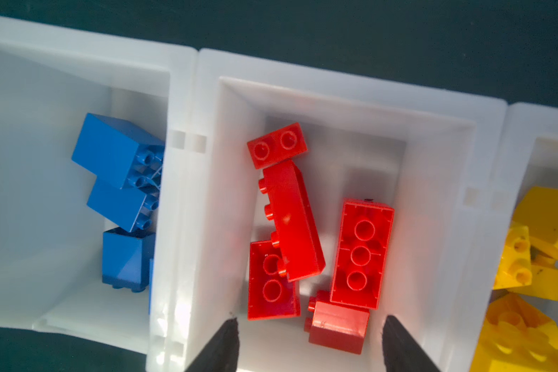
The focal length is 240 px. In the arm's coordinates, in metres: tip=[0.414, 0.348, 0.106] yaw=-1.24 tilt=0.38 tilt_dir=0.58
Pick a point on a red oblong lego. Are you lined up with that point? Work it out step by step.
Red oblong lego: at (366, 216)
Going straight down, the gripper lands at: (309, 280)
Gap right in the picture: about 0.036 m
Gap up in the picture: about 0.033 m
Picture right, in the arm's axes = (cos(yaw), sin(yaw)) = (cos(-1.24), sin(-1.24)) = (0.325, -0.946)
Picture up, in the arm's axes = (-sin(yaw), cos(yaw)) = (0.946, 0.325)
Move = gap right * picture right + gap up * picture up = 0.036 * (0.325, -0.946) + 0.033 * (0.946, 0.325) = (0.043, -0.023) m
New position = tip + move = (0.414, 0.348) + (0.043, -0.023) = (0.457, 0.325) m
Length of the move = sqrt(0.043^2 + (-0.023)^2) = 0.049 m
Lined up (within 0.02 m)? 0.049 >= 0.02, so no
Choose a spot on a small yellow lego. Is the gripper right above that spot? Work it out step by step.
Small yellow lego: at (514, 274)
Going straight down, the gripper lands at: (309, 280)
Gap right in the picture: about 0.112 m
Gap up in the picture: about 0.008 m
Picture right, in the arm's axes = (cos(yaw), sin(yaw)) = (cos(-1.24), sin(-1.24)) = (0.325, -0.946)
Picture up, in the arm's axes = (-sin(yaw), cos(yaw)) = (0.946, 0.325)
Move = gap right * picture right + gap up * picture up = 0.112 * (0.325, -0.946) + 0.008 * (0.946, 0.325) = (0.044, -0.103) m
New position = tip + move = (0.414, 0.348) + (0.044, -0.103) = (0.458, 0.245) m
Length of the move = sqrt(0.044^2 + (-0.103)^2) = 0.112 m
Lined up (within 0.02 m)? 0.112 >= 0.02, so no
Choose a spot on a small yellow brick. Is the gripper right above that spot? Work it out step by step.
Small yellow brick: at (545, 287)
Going straight down, the gripper lands at: (309, 280)
Gap right in the picture: about 0.152 m
Gap up in the picture: about -0.010 m
Picture right, in the arm's axes = (cos(yaw), sin(yaw)) = (cos(-1.24), sin(-1.24)) = (0.325, -0.946)
Picture up, in the arm's axes = (-sin(yaw), cos(yaw)) = (0.946, 0.325)
Move = gap right * picture right + gap up * picture up = 0.152 * (0.325, -0.946) + (-0.010) * (0.946, 0.325) = (0.040, -0.147) m
New position = tip + move = (0.414, 0.348) + (0.040, -0.147) = (0.454, 0.201) m
Length of the move = sqrt(0.040^2 + (-0.147)^2) = 0.152 m
Lined up (within 0.02 m)? 0.152 >= 0.02, so no
